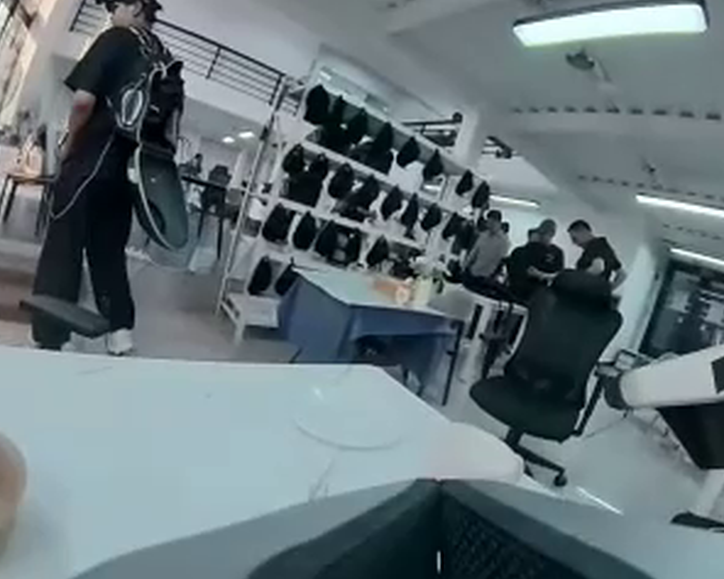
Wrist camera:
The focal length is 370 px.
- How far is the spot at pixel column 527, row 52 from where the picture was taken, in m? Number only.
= 2.64
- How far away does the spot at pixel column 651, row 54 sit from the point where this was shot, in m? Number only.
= 1.90
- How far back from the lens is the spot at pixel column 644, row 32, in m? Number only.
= 1.41
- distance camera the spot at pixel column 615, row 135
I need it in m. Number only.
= 3.18
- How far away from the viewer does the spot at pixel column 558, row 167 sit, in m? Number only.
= 4.44
